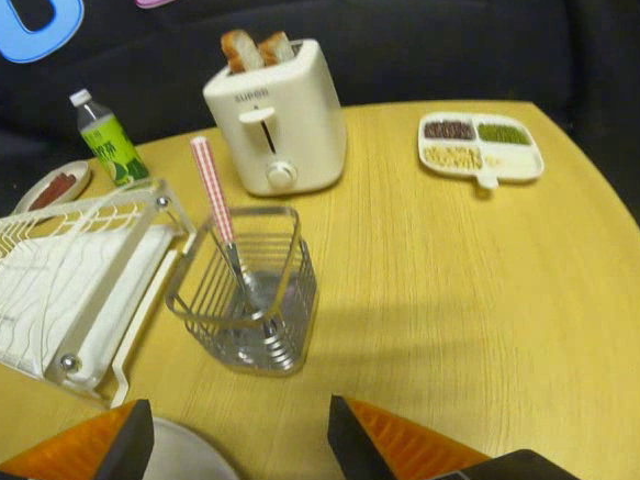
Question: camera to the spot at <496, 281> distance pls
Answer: 281mm

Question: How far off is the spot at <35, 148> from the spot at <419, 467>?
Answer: 1102mm

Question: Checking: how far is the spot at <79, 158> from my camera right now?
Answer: 771mm

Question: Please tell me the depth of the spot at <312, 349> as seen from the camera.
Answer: 263mm

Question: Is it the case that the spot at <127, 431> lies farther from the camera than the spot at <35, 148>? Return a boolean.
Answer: False

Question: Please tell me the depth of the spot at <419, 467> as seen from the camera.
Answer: 83mm

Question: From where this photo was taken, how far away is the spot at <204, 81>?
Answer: 629mm

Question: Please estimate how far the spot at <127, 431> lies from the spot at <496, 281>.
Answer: 288mm

